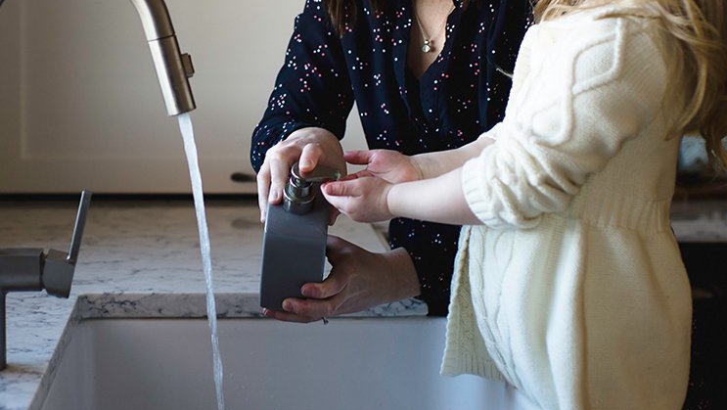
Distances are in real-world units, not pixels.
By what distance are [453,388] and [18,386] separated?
558 millimetres

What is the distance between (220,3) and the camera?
180 centimetres

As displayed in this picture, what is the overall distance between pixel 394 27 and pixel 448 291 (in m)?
0.33

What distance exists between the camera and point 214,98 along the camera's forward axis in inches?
72.2

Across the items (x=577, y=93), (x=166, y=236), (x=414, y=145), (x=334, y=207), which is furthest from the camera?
(x=166, y=236)

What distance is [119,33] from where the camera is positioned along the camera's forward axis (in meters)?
1.79

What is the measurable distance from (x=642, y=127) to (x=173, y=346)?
65 cm

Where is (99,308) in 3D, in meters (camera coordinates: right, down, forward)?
(-0.31, 0.12, 1.21)

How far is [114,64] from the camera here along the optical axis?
1.80 metres

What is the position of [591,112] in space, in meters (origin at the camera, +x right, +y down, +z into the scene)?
(0.18, -0.07, 0.82)

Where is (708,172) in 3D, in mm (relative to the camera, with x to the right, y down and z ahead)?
(686, -64, 2029)

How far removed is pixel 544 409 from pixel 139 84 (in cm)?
109

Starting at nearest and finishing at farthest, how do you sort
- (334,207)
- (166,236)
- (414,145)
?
(334,207), (414,145), (166,236)

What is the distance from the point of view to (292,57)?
4.36 ft

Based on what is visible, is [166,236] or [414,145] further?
[166,236]

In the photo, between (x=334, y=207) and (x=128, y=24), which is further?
(x=128, y=24)

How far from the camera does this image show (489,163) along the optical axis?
0.87m

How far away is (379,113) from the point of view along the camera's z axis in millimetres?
1264

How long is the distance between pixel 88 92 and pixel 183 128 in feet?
3.08

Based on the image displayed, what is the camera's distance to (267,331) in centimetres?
126

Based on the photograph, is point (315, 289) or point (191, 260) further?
point (191, 260)

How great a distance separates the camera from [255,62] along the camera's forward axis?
1.83 metres

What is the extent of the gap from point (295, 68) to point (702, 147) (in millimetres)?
1022
